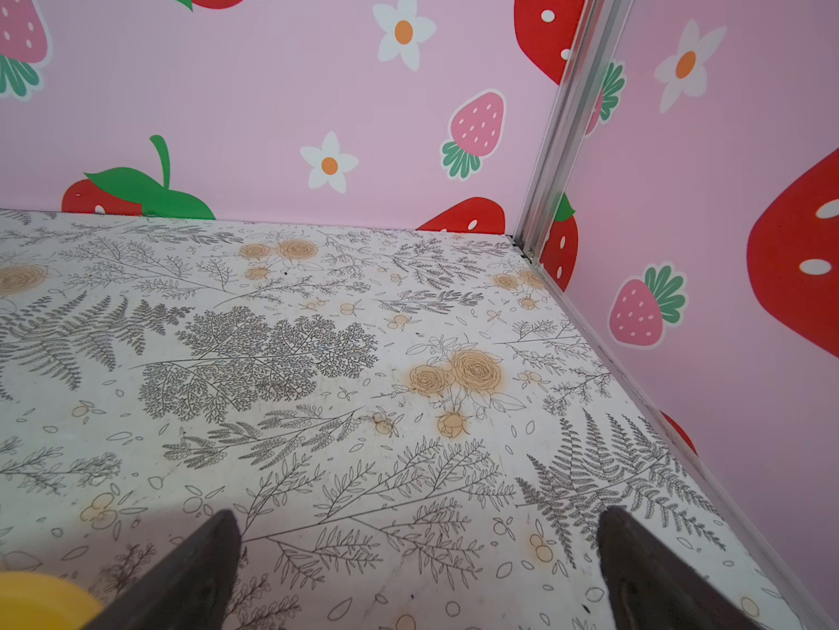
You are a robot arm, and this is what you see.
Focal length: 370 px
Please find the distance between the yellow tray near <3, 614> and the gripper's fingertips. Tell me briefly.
Approximately 119 mm.
